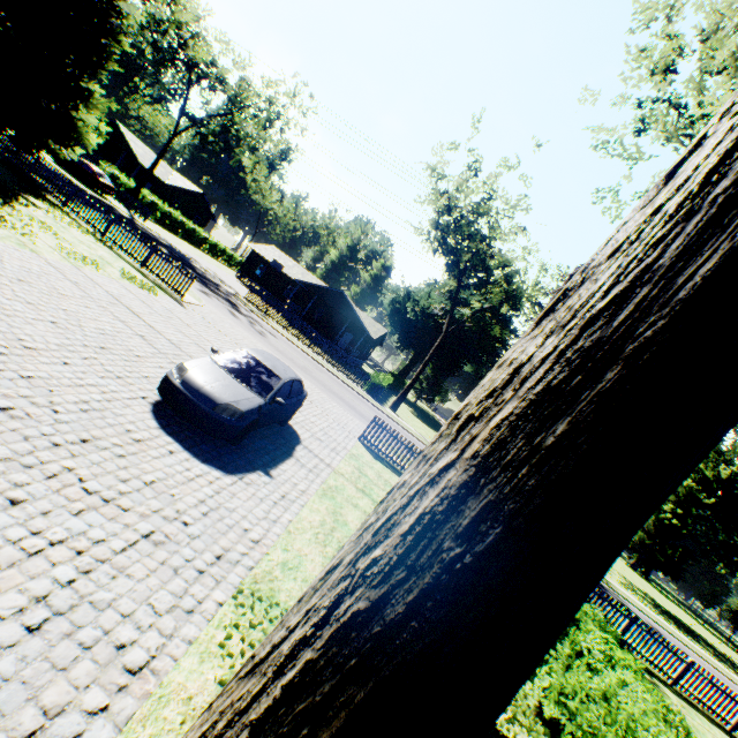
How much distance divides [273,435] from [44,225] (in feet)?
37.7

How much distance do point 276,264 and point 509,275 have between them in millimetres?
29327

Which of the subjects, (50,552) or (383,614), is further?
(50,552)

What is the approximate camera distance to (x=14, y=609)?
301 centimetres

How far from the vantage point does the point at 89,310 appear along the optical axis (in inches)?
358

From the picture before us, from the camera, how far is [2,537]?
3416 mm

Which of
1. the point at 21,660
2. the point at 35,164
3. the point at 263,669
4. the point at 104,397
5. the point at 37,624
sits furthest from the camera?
the point at 35,164

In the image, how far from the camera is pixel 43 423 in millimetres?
4941

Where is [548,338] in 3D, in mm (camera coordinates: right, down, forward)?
(696, -119, 1433)

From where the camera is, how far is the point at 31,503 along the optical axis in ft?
12.7

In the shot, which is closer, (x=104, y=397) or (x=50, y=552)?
(x=50, y=552)

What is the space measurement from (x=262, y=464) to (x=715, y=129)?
8.10 m

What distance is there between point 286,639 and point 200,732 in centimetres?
65

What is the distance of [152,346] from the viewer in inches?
384

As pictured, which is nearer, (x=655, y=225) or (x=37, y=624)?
(x=655, y=225)

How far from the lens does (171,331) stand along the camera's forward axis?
38.9ft

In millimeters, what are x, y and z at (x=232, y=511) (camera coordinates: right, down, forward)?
(-2200, 2293, 5941)

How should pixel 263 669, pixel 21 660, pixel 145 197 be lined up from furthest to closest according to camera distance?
pixel 145 197 → pixel 21 660 → pixel 263 669

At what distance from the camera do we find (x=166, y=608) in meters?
3.85

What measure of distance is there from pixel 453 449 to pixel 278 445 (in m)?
8.63

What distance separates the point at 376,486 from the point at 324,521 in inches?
173

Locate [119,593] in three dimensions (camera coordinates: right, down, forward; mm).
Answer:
(-2482, 2229, 3668)

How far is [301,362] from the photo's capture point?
76.7 feet
